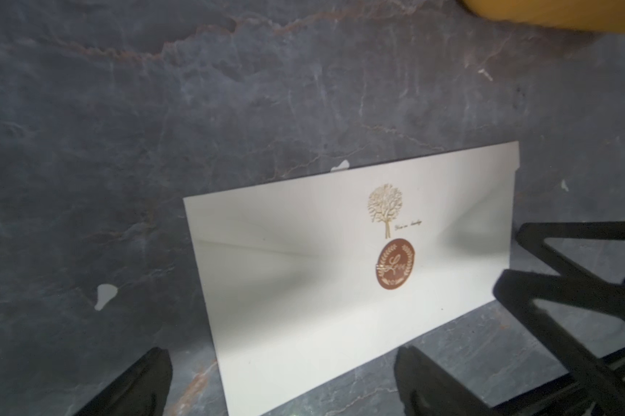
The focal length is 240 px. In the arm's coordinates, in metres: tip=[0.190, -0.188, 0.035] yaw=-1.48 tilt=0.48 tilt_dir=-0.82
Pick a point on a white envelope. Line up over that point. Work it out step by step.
White envelope: pixel (304, 314)
Where the gripper would land: (259, 316)
Offset right in the image ~ 0.025 m
Offset up in the image ~ -0.005 m
Image right, in the arm's axes = (cos(yaw), sin(yaw)) = (cos(-1.48), sin(-1.48)) = (0.091, -0.996)
Image up, in the arm's axes = (-sin(yaw), cos(yaw)) = (0.996, 0.091)
Move = offset right * image right + offset up * image up = 0.025 * (0.091, -0.996) + (-0.005) * (0.996, 0.091) = (-0.003, -0.025) m
New position = tip + move = (0.190, -0.188) + (-0.003, -0.025) = (0.187, -0.213) m
Distance to move = sqrt((-0.003)**2 + (-0.025)**2) = 0.025 m
Lined up before moving (within 0.02 m)? 0.025 >= 0.02, so no
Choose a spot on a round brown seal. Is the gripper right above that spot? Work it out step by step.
Round brown seal: pixel (396, 260)
Where the gripper would land: (259, 316)
Offset right in the image ~ 0.087 m
Offset up in the image ~ 0.015 m
Image right, in the arm's axes = (cos(yaw), sin(yaw)) = (cos(-1.48), sin(-1.48)) = (0.091, -0.996)
Image up, in the arm's axes = (-sin(yaw), cos(yaw)) = (0.996, 0.091)
Move = offset right * image right + offset up * image up = 0.087 * (0.091, -0.996) + 0.015 * (0.996, 0.091) = (0.023, -0.085) m
New position = tip + move = (0.190, -0.188) + (0.023, -0.085) = (0.213, -0.273) m
Distance to move = sqrt(0.023**2 + (-0.085)**2) = 0.088 m
Lined up (within 0.02 m)? 0.088 >= 0.02, so no
